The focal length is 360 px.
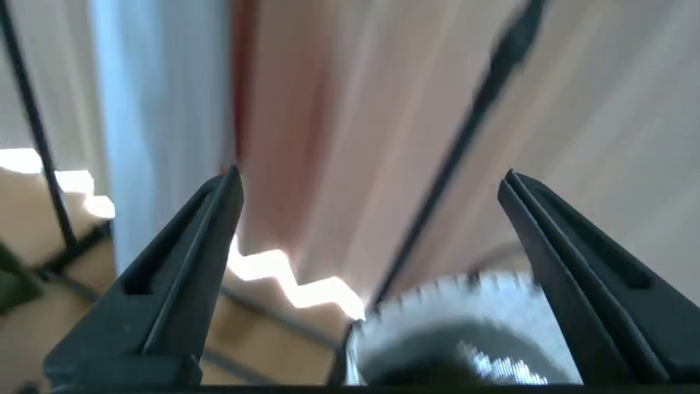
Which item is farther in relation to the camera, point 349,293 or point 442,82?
point 349,293

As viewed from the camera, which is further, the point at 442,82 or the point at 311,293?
the point at 311,293

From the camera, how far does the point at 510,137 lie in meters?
0.554

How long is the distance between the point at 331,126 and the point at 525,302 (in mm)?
455

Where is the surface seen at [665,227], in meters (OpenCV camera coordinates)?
(0.539, 0.045, 0.593)

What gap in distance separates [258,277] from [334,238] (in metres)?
0.281

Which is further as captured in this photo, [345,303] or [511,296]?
[345,303]

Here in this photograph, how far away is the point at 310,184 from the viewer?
2.386ft

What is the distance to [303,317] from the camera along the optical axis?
879 mm

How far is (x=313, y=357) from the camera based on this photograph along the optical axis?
32.21 inches

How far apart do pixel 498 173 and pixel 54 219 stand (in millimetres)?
1019

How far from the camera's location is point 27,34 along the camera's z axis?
0.665 m

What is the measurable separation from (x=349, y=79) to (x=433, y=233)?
33.9 cm

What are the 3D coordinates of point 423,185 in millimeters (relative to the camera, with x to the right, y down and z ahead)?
(137, -27, 642)

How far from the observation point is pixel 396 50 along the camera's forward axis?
525mm

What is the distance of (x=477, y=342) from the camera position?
0.685m

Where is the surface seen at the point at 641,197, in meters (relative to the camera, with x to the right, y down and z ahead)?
(0.482, -0.005, 0.574)

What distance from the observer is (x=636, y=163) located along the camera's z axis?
54.4 centimetres

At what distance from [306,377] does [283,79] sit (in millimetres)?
626

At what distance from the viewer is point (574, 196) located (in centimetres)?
59.7
